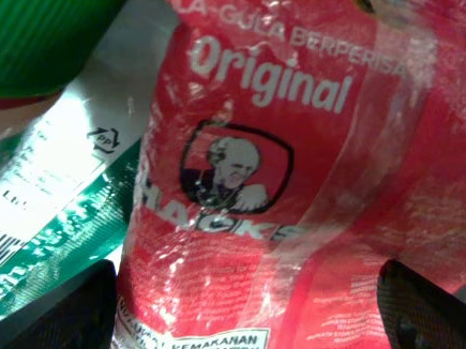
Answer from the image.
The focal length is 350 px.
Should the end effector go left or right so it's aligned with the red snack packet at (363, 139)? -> To line up with the red snack packet at (363, 139), the gripper must shift right.
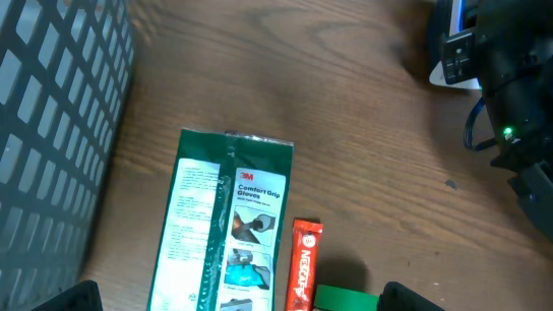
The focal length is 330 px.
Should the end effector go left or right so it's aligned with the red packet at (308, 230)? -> To line up with the red packet at (308, 230), the gripper must shift right.
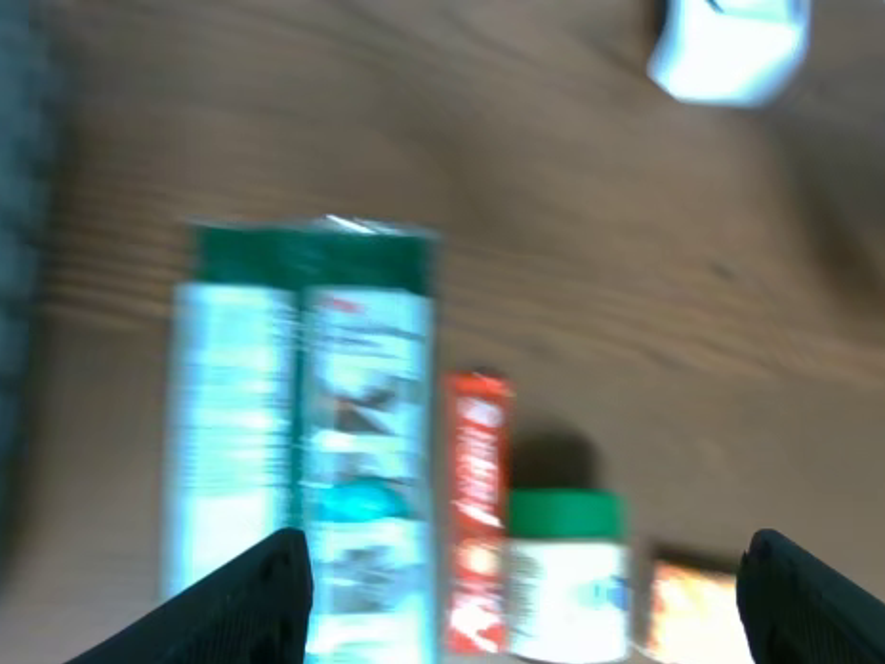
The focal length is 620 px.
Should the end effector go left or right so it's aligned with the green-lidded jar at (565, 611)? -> To line up with the green-lidded jar at (565, 611), the gripper must shift right.
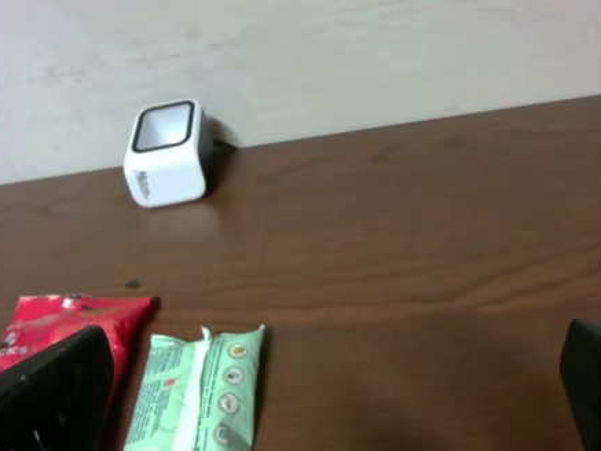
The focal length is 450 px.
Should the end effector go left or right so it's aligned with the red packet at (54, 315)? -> To line up with the red packet at (54, 315), the gripper must shift left.
